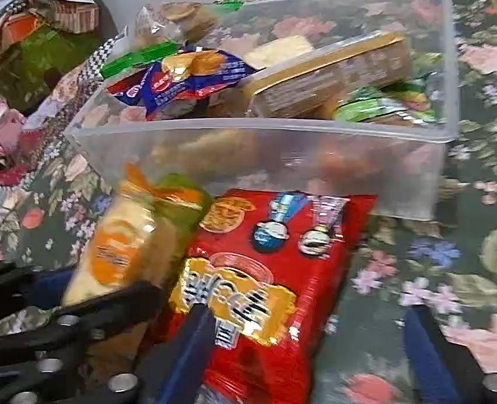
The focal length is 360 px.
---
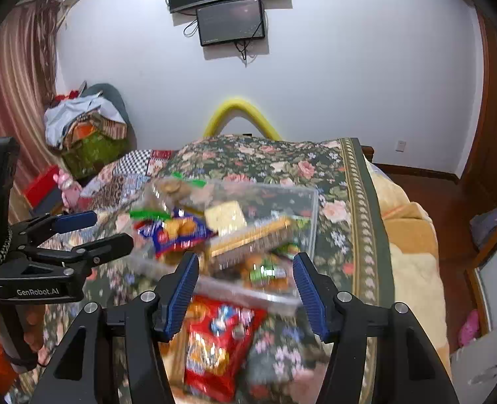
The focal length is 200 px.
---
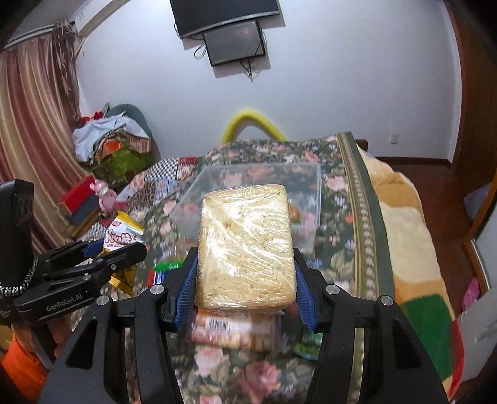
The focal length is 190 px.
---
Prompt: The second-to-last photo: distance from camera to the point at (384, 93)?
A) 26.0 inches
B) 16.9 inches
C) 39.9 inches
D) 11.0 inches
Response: C

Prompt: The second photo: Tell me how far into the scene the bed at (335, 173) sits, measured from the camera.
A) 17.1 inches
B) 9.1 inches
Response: A

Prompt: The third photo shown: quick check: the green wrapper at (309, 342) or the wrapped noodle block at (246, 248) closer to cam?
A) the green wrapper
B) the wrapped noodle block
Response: B

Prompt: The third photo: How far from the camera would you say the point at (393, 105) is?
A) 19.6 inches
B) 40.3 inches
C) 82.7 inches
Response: B

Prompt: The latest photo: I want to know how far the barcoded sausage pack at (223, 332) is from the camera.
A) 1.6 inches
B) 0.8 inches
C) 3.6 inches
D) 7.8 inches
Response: D

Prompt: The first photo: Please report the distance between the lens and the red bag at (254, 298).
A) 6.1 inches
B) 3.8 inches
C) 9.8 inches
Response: A

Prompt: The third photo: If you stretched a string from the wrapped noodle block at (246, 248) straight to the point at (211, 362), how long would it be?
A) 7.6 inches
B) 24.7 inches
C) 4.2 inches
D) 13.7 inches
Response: A

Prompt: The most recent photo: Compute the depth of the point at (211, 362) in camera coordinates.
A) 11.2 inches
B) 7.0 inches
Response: B

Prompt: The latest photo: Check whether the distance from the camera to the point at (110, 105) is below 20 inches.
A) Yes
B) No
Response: B

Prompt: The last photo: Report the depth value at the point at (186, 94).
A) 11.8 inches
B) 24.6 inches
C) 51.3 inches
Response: C

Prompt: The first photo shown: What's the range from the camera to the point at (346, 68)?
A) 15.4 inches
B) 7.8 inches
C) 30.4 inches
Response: B

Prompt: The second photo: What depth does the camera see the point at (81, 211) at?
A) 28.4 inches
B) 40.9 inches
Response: A

